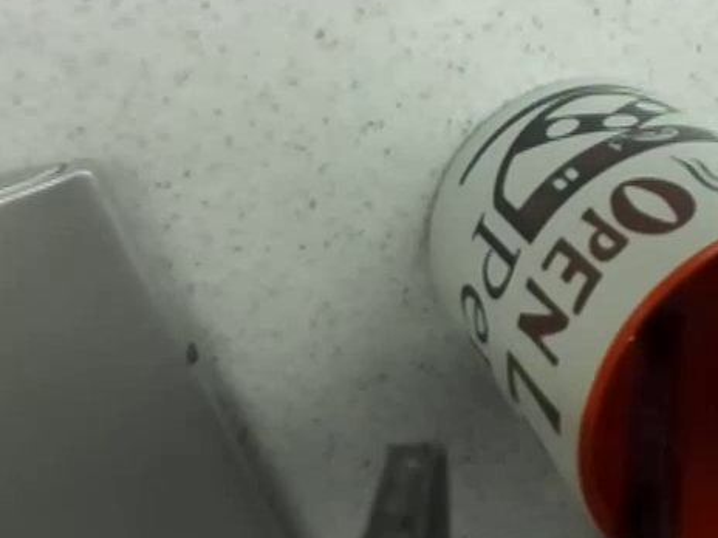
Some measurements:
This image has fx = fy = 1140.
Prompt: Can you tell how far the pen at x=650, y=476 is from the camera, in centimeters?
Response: It's 22.0 centimeters away.

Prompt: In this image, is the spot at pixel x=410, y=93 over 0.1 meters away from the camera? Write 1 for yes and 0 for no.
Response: 1

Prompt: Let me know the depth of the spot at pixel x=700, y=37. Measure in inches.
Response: It's about 11.3 inches away.

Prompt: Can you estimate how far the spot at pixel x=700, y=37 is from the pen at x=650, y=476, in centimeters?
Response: The distance is about 12.5 centimeters.

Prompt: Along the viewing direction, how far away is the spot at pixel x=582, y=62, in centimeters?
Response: Its depth is about 28.2 centimeters.

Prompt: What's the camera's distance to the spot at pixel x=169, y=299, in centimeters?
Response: Maybe 28.0 centimeters.

